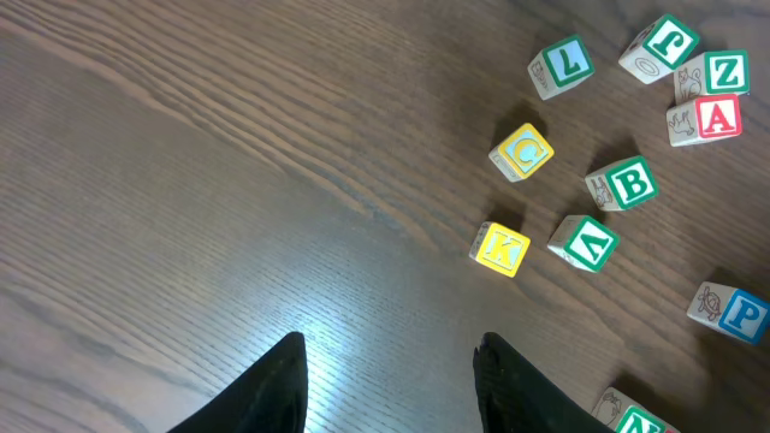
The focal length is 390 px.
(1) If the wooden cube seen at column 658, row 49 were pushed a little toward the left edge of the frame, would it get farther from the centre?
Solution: No.
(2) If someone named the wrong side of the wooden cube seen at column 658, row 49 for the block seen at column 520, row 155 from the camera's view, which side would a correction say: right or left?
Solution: Left.
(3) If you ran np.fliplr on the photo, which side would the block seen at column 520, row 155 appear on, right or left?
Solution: Left.
